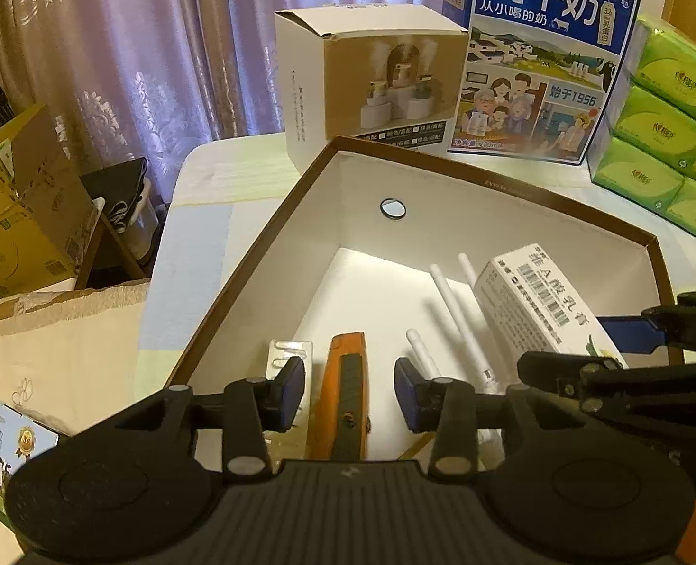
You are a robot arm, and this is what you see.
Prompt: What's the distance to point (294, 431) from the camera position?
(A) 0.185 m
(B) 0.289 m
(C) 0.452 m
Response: (A) 0.185 m

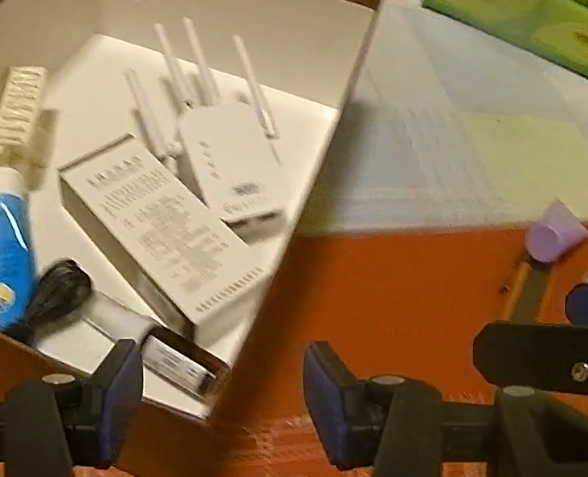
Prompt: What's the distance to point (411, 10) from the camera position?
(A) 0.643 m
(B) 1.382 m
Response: (A) 0.643 m

